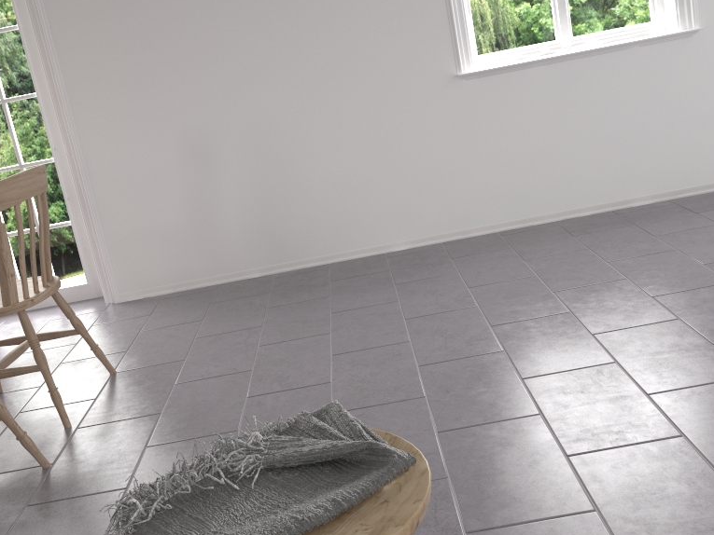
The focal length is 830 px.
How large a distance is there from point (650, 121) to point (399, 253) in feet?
4.83

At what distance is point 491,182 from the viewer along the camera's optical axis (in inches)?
172

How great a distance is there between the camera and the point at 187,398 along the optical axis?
2992 millimetres

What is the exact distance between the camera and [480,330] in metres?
3.11

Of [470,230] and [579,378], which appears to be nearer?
[579,378]

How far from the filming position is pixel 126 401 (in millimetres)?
3072

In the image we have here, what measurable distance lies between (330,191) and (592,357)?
2.00 m

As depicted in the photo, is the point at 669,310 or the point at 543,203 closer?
the point at 669,310

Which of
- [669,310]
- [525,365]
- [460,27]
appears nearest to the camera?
[525,365]

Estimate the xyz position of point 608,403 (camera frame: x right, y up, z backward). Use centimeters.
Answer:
(71, -39, -239)

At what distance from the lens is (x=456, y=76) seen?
4.22m

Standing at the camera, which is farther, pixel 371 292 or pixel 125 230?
pixel 125 230

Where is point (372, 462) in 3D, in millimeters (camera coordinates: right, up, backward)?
(25, -308, -1322)

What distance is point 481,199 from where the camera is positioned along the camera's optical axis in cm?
440

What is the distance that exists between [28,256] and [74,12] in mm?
1400

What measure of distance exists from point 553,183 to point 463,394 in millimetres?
2084

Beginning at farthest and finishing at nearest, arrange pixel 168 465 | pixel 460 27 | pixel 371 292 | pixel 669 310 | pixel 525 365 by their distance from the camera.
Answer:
pixel 460 27, pixel 371 292, pixel 669 310, pixel 525 365, pixel 168 465

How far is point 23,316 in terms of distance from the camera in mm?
2930

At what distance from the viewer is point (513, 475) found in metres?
2.12

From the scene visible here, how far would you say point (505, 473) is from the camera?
2.13 metres

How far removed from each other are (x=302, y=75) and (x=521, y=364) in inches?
83.0

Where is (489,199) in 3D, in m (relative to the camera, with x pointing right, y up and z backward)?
(0.70, 0.36, -4.40)

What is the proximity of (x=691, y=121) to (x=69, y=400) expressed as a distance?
332 centimetres
